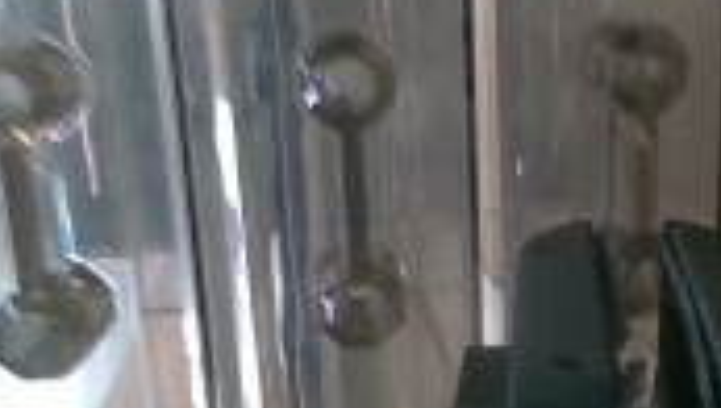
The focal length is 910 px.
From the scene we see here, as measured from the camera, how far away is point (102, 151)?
0.09 meters

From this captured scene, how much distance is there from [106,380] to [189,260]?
0.050ft

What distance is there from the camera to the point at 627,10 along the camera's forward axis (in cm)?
9.5

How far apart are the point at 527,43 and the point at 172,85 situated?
3.6 cm

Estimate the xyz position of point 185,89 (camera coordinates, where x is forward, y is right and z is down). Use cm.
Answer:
(9.3, -1.6, -1.1)

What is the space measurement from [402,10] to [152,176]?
0.097 feet

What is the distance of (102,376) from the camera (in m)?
0.10

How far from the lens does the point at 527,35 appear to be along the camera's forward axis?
0.313 feet

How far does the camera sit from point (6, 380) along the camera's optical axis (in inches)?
3.80

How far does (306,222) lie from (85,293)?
22 mm

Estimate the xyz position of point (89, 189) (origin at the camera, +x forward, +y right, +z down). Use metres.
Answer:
(0.093, -0.025, -0.001)

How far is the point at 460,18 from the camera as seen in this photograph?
0.10 meters

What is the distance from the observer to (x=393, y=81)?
0.10 meters

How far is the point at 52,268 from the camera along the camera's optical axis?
0.308ft

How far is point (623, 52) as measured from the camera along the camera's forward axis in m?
0.10

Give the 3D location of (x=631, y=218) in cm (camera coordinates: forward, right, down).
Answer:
(9.9, 3.1, 0.2)

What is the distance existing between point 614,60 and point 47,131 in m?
0.06
